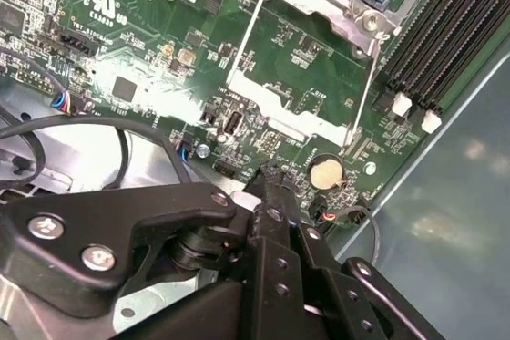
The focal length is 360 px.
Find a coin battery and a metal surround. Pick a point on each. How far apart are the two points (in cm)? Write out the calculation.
Coin battery: pixel (326, 170), depth ≈ 21.3 cm
Metal surround: pixel (362, 18), depth ≈ 16.9 cm
Offset in the image plane ≈ 6.8 cm
Depth offset = 21.3 − 16.9 = 4.4 cm
Total distance = √(offset in the image plane² + depth offset²) = √(6.8² + 4.4²) = 8.1 cm
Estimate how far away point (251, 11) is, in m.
0.172
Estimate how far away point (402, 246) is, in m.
0.239
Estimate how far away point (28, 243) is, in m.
0.064
